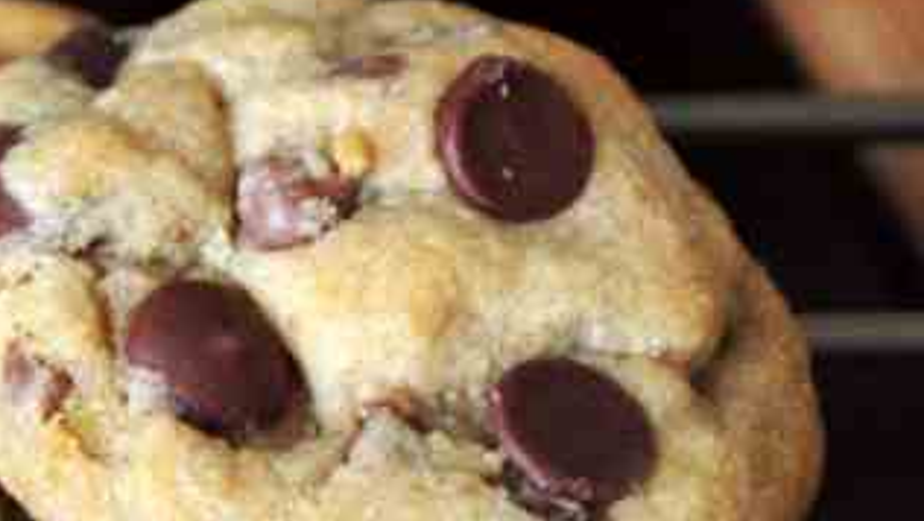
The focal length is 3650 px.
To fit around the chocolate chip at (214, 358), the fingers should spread 0.011 m.
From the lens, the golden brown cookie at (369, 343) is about 0.232 m away.
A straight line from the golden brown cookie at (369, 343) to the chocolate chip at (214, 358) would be 0.010 m long.
